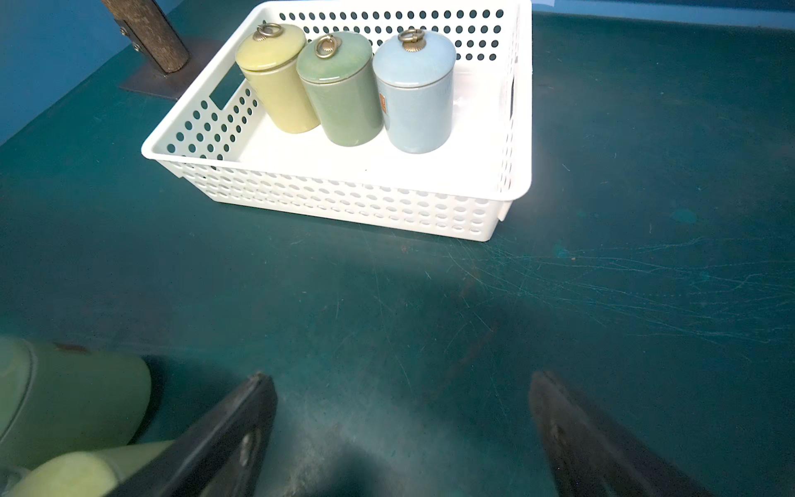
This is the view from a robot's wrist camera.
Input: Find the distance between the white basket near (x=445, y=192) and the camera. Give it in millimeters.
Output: Its depth is about 212 millimeters.
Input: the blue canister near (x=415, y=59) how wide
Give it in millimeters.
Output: Around 75 millimeters, I'd say.
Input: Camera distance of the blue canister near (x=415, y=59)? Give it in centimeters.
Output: Estimated at 26.1 centimeters.
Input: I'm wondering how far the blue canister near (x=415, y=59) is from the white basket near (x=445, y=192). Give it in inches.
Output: It's about 5.3 inches.
